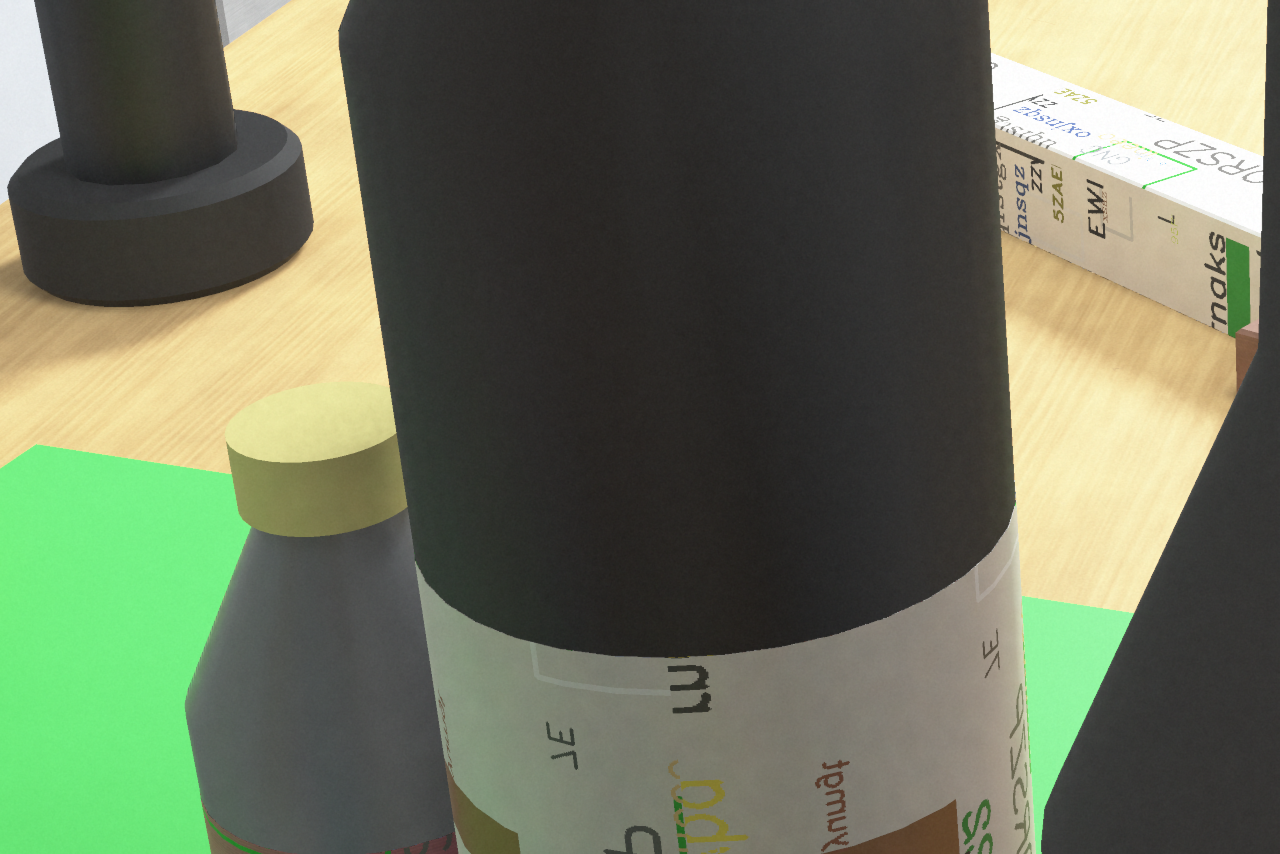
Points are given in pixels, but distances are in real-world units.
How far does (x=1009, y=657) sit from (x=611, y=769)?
6.2 cm

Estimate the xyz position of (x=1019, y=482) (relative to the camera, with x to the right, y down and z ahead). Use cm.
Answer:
(9.8, 1.4, 78.9)

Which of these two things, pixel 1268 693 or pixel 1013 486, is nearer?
pixel 1268 693

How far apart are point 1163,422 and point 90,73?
13.99 inches

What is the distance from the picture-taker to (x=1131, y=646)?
0.291m

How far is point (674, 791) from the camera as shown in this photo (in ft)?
1.363

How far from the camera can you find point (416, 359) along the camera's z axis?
410 mm

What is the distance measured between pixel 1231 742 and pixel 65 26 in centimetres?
72.7

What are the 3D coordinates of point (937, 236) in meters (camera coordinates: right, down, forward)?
(0.039, -0.025, 0.397)

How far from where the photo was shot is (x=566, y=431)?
0.396 metres

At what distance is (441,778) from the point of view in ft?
1.589

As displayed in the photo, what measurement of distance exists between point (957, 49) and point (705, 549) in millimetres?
72

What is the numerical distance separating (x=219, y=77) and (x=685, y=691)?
59.6 centimetres

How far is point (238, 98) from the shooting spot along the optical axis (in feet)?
3.751

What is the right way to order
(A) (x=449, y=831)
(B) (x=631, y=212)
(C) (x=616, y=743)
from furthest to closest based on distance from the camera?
(A) (x=449, y=831) > (C) (x=616, y=743) > (B) (x=631, y=212)

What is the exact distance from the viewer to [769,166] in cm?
37.8

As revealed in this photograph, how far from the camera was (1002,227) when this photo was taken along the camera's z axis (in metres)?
0.944

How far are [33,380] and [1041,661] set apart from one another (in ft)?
1.162

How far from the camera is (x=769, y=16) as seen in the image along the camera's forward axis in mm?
375

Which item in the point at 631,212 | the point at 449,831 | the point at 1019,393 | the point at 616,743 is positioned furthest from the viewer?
the point at 1019,393

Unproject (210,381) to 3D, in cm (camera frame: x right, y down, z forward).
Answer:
(-12.7, -1.3, 90.2)

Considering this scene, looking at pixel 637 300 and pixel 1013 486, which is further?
pixel 1013 486

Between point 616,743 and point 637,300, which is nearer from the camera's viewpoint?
point 637,300
